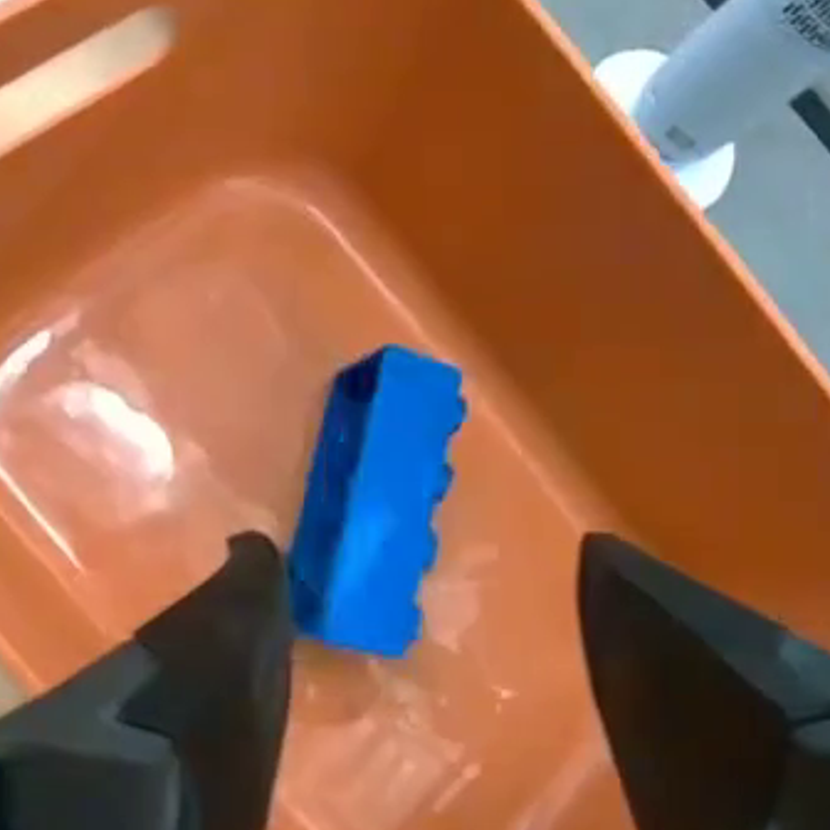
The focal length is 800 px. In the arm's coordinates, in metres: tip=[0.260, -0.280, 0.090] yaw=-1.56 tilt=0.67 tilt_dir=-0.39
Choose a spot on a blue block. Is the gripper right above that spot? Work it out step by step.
Blue block: at (381, 492)
Where the gripper would land: (317, 600)
Error right in the image: about 0.013 m
Error up in the image: about 0.023 m
Image right, in the arm's axes = (cos(yaw), sin(yaw)) = (cos(-1.56), sin(-1.56)) = (0.011, -1.000)
Image up, in the arm's axes = (-sin(yaw), cos(yaw)) = (1.000, 0.011)
Move = error right * image right + error up * image up = 0.013 * (0.011, -1.000) + 0.023 * (1.000, 0.011) = (0.023, -0.013) m
Goal = tip + move = (0.260, -0.280) + (0.023, -0.013) = (0.283, -0.293) m
Length of the move = sqrt(0.023^2 + (-0.013)^2) = 0.026 m
Lined up (within 0.02 m)? 0.026 >= 0.02, so no
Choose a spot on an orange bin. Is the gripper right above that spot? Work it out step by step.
Orange bin: at (715, 310)
Where the gripper would land: (317, 600)
Error right in the image: about 0.071 m
Error up in the image: about 0.056 m
Image right, in the arm's axes = (cos(yaw), sin(yaw)) = (cos(-1.56), sin(-1.56)) = (0.011, -1.000)
Image up, in the arm's axes = (-sin(yaw), cos(yaw)) = (1.000, 0.011)
Move = error right * image right + error up * image up = 0.071 * (0.011, -1.000) + 0.056 * (1.000, 0.011) = (0.057, -0.070) m
Goal = tip + move = (0.260, -0.280) + (0.057, -0.070) = (0.317, -0.350) m
Length of the move = sqrt(0.057^2 + (-0.070)^2) = 0.090 m
Lined up (within 0.02 m)? 0.090 >= 0.02, so no
